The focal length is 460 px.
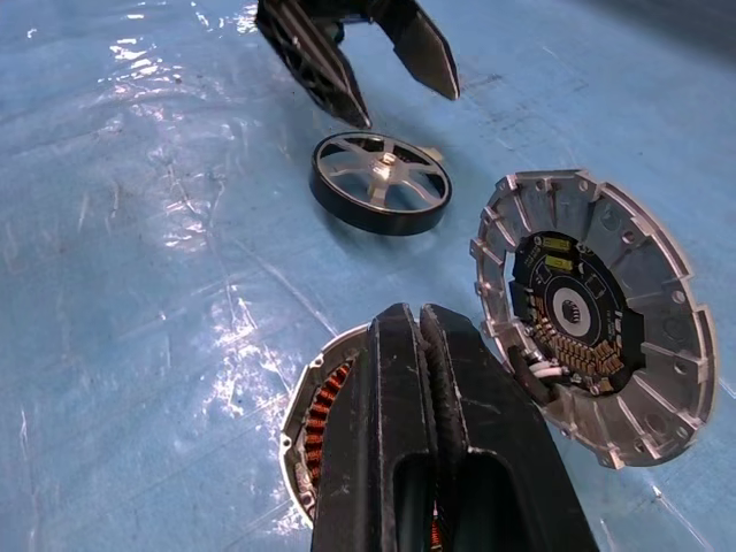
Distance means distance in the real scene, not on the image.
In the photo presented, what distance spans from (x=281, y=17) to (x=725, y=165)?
301mm

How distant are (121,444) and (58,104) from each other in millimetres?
305

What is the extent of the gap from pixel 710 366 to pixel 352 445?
0.094m

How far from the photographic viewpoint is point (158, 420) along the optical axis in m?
0.205

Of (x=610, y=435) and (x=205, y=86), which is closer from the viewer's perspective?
(x=610, y=435)

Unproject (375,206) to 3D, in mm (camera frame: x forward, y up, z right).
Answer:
(237, 36, 8)

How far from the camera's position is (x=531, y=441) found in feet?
0.203

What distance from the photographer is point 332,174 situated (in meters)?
0.254

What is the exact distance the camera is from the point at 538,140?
323mm

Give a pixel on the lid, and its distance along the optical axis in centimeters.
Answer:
(592, 312), 13.5 centimeters

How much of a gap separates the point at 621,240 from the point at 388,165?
6.54 inches

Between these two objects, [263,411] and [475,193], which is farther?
[475,193]

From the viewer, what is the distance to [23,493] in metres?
0.187

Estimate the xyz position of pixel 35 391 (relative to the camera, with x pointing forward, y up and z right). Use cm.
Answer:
(21.5, -5.5, -15.5)

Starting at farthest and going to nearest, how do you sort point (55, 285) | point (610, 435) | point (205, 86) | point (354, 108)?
point (205, 86) → point (55, 285) → point (354, 108) → point (610, 435)

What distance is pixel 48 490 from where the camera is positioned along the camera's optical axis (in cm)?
18.7

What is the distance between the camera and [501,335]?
18.0cm

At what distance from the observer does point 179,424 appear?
0.203m
